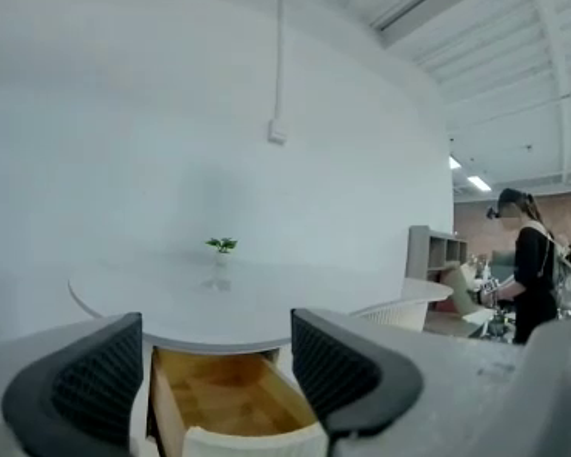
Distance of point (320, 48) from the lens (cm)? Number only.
115.4
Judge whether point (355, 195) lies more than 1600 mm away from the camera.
No.
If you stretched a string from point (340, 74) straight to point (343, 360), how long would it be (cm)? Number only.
151.3
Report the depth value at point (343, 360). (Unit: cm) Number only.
8.9
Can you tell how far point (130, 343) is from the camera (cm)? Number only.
9.0
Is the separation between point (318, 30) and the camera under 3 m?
Yes.
